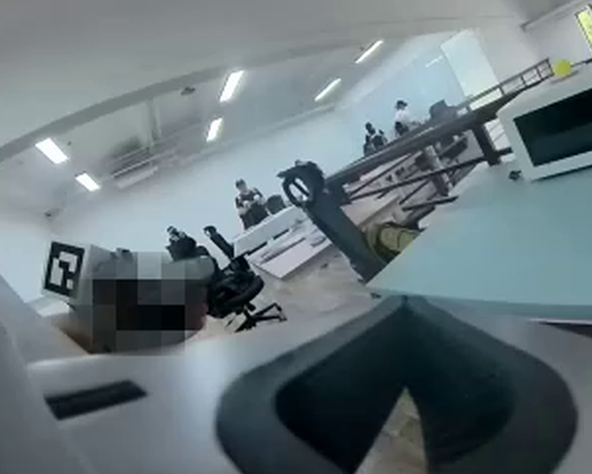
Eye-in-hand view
**Question:** Which would the camera see as farther away: the surface at (205, 16) or the surface at (415, 244)?
**Answer:** The surface at (205, 16).

**Question:** Which would the camera see as farther away: the surface at (353, 144) or the surface at (282, 219)?
**Answer:** The surface at (353, 144).

**Question:** Which would the camera see as farther away: the surface at (585, 217) or the surface at (587, 264)?
**Answer:** The surface at (585, 217).

**Question:** Along the viewing direction, how far away is the surface at (193, 12)? No need to be exact.
**Answer:** 2.0 metres.

